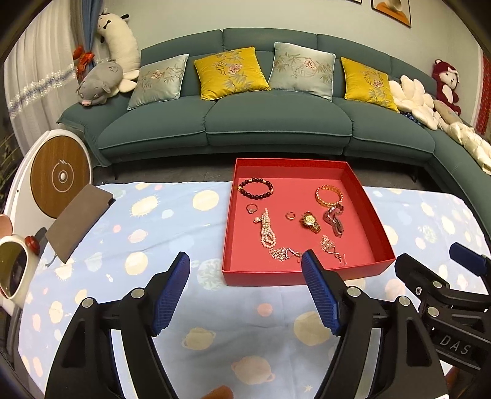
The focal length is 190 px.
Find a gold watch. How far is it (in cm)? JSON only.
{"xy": [307, 219], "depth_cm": 30.1}
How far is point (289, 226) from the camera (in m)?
0.31
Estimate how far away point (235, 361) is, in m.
0.17
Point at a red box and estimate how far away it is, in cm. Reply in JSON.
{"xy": [365, 247], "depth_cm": 27.0}
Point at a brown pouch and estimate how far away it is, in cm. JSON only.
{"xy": [92, 201], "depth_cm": 35.4}
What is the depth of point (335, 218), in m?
0.31
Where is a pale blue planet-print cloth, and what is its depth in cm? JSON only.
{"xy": [258, 341], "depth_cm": 18.8}
